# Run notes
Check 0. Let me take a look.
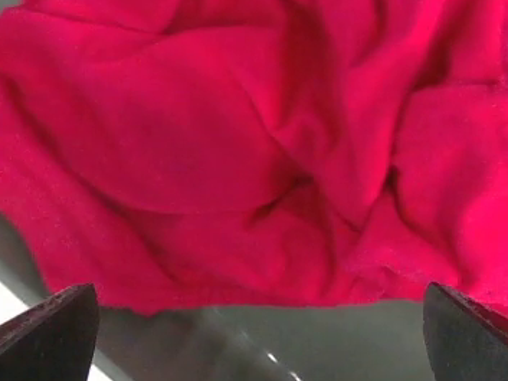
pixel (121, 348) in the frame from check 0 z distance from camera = 23.8 cm
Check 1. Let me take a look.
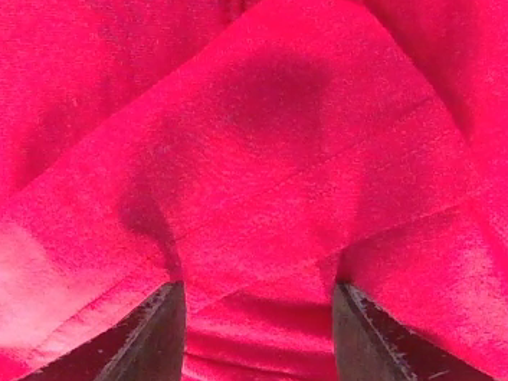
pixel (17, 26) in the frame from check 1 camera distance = 13.4 cm
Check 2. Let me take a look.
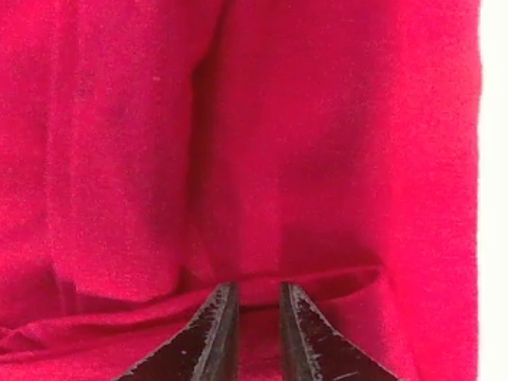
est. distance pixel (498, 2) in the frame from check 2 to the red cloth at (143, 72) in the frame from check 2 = 8.6 cm
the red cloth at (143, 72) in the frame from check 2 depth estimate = 14.0 cm
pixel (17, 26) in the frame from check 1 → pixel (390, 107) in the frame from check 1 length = 8.9 cm
